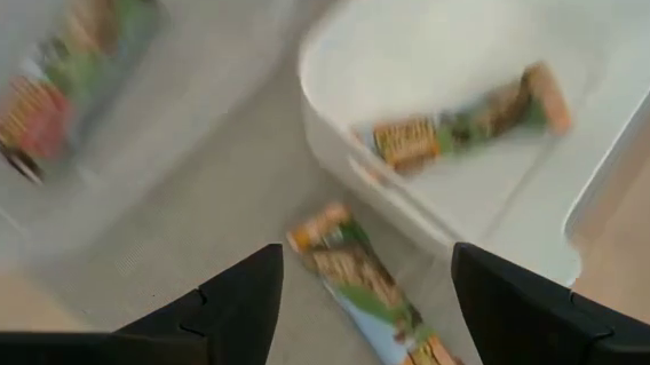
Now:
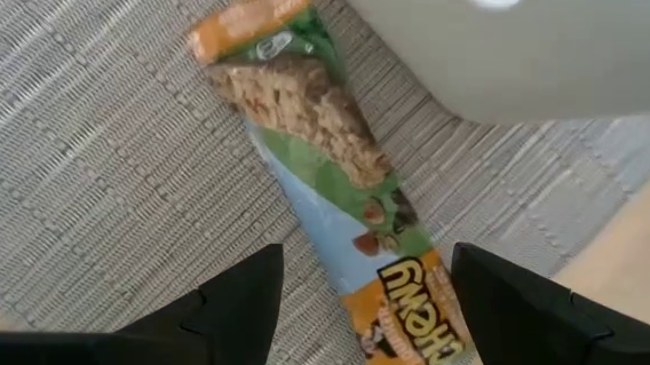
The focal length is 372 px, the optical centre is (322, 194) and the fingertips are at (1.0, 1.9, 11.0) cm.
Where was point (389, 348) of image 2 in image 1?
out of view
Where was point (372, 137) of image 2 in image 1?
[393, 280]
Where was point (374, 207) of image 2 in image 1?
[400, 317]
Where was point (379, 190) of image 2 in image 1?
[401, 308]
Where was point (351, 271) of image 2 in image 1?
[395, 357]
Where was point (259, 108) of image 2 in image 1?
[332, 274]
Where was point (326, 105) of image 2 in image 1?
[366, 266]
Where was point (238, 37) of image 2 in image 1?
[314, 235]
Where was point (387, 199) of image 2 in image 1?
[406, 312]
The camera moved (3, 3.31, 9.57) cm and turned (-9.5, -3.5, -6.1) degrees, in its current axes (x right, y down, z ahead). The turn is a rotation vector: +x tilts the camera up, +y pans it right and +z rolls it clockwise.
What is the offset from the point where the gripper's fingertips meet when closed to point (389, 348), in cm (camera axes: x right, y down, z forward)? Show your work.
Match in image 1: out of view, so can't triangulate
Depth by eye ≈ 10.7 cm
Right of the camera = (x - centre x) · depth / focal length = (389 - 322) · 10.7 / 372 = 1.9 cm
Down from the camera = (y - centre y) · depth / focal length = (348 - 194) · 10.7 / 372 = 4.4 cm
From the fingertips = (right, down, depth) - fingertips = (1.9, 4.4, 10.7) - (1.0, 1.9, 11.0) = (0.9, 2.5, -0.3) cm
If I closed now, would that point be between the fingertips? no
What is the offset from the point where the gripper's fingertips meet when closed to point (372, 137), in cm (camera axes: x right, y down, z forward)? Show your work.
Match in image 1: (393, 280)
Lens distortion: small
Without the rotation = (393, 280) rotated by (9.5, 3.5, 6.1) degrees = (408, 226)
Shift in y = 226 - 137 = 89 px
Pixels from centre = 226 - 194 = 32 px
Depth = (focal length · move down - pixels from centre · move ahead) / shift = (372 · 3.31 - 32 · 9.57) / 89 = (1231.32 - 306.24) / 89 = 925.08 / 89 = 10.4 cm
Right of the camera = (x - centre x) · depth / focal length = (372 - 322) · 10.4 / 372 = 1.4 cm
Down from the camera = (y - centre y) · depth / focal length = (137 - 194) · 10.4 / 372 = -1.6 cm
From the fingertips = (right, down, depth) - fingertips = (1.4, -1.6, 10.4) - (1.0, 1.9, 11.0) = (0.4, -3.5, -0.6) cm
If I closed now, would that point be between the fingertips? no
